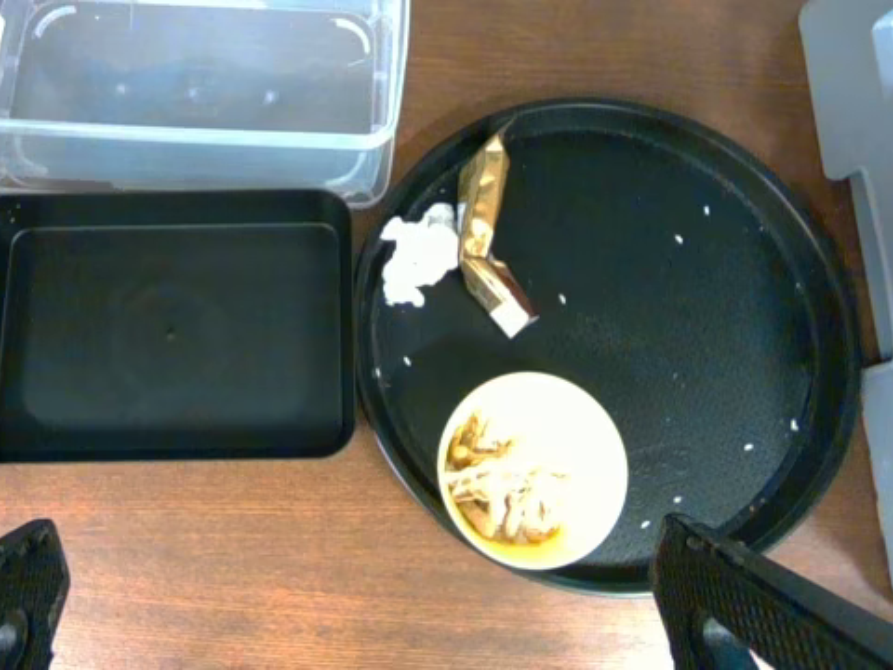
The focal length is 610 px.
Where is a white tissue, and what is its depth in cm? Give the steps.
Pixel: (415, 255)
Edge pixels: (418, 221), (421, 306)
Size in pixels = sqrt((421 - 418)^2 + (306 - 221)^2) = 85 px
Physical size: about 6.3 cm
Distance = focal length * physical size / size in pixels = 610 * 6.3 / 85 = 45.2 cm
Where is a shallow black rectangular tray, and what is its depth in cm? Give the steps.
Pixel: (147, 326)
Edge pixels: (143, 193), (148, 459)
Size in pixels = sqrt((148 - 143)^2 + (459 - 193)^2) = 266 px
Physical size: about 19.3 cm
Distance = focal length * physical size / size in pixels = 610 * 19.3 / 266 = 44.3 cm
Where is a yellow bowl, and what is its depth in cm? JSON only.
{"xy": [531, 464], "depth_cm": 41.4}
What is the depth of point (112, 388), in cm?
43.5
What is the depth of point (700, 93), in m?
0.497
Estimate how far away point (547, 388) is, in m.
0.400
